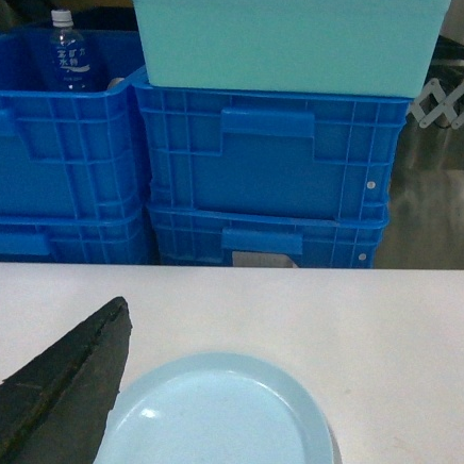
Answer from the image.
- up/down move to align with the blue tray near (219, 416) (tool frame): Down: 24.7 cm
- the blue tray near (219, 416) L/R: Left
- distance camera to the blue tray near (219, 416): 35.0 cm
